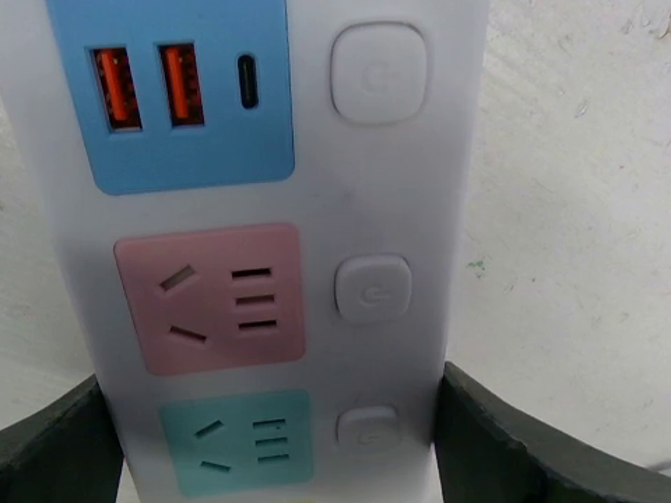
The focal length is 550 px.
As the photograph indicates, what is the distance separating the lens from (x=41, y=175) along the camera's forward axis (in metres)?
0.088

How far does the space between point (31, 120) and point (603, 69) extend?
0.117 meters

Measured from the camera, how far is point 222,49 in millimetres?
83

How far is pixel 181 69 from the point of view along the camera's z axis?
84mm

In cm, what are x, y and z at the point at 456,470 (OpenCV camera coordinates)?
(2.8, 5.0, 12.4)

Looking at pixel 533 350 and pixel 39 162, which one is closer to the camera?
pixel 39 162

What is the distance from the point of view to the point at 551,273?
15.3 centimetres

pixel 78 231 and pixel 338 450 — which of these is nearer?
pixel 78 231

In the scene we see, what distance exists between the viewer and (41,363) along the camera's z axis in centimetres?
14.2

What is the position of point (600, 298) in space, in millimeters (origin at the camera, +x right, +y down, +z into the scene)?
(77, 14, 160)

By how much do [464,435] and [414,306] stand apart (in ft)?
0.102

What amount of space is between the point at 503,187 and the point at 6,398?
0.146m

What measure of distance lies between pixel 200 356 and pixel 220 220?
0.103ft

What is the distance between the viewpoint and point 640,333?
0.170 meters

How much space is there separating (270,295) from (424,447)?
6.2cm

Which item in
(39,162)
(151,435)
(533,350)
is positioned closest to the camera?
(39,162)

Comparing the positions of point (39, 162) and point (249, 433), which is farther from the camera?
point (249, 433)

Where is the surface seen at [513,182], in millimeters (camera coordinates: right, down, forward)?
(44, -17, 137)

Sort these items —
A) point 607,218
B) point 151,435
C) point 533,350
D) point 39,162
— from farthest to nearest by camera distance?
point 533,350 > point 607,218 > point 151,435 > point 39,162

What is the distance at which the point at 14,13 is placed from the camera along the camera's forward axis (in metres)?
0.077

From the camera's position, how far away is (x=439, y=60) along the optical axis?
90 mm

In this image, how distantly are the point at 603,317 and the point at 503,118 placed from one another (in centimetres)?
7.5

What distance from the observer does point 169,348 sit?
108 mm
